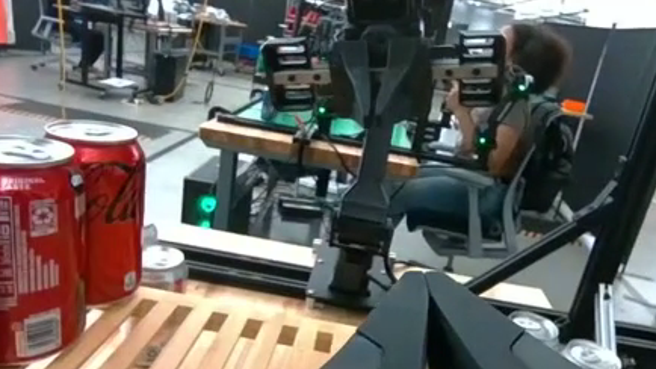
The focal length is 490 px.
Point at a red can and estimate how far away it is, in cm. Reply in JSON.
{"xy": [21, 176], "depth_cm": 25.0}
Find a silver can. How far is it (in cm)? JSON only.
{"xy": [602, 356], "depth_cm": 51.3}
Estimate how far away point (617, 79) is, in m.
3.531
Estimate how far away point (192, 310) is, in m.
0.374
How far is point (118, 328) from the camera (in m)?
0.335
